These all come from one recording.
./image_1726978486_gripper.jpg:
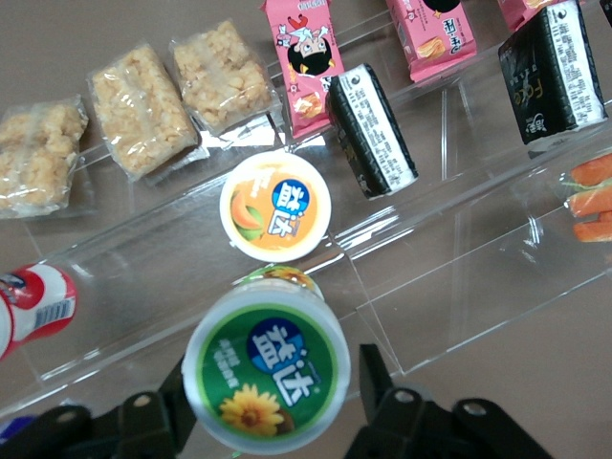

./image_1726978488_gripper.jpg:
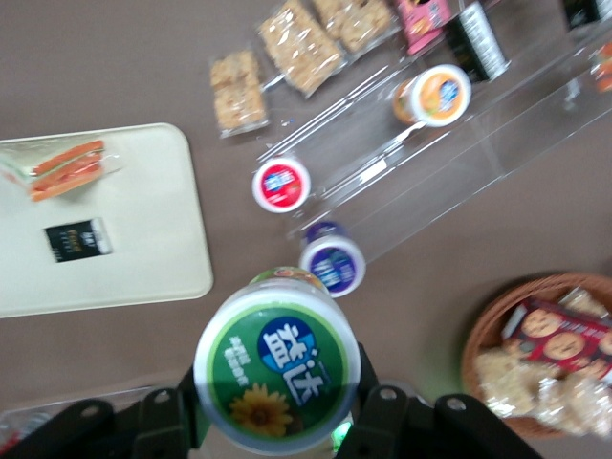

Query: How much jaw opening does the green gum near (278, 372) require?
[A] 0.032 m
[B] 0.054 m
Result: B
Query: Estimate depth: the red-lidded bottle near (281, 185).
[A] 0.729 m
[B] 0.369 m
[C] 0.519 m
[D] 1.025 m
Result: B
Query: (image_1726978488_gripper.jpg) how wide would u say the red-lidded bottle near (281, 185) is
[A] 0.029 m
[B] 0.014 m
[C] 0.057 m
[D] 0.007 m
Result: C
